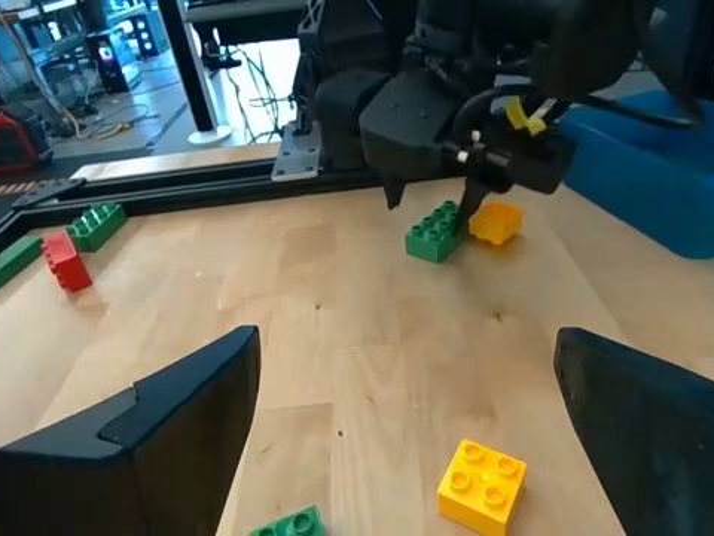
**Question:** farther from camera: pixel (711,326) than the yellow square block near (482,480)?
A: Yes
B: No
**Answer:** A

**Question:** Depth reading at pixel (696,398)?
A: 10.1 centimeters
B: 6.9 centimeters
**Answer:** B

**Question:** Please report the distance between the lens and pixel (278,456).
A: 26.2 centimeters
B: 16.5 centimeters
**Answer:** A

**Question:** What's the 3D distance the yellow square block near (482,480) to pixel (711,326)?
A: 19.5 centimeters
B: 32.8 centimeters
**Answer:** A

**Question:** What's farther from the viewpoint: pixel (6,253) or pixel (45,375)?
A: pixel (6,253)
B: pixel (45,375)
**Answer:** A

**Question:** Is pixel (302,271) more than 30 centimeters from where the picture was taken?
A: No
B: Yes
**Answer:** B

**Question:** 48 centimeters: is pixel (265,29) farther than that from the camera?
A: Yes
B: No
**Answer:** A

